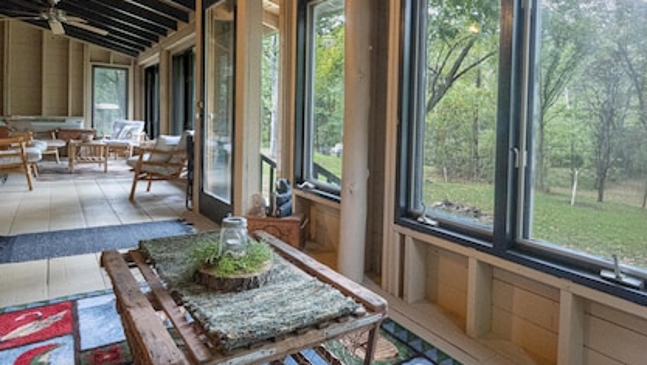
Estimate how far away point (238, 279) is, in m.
1.252
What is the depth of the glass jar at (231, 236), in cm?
139.2
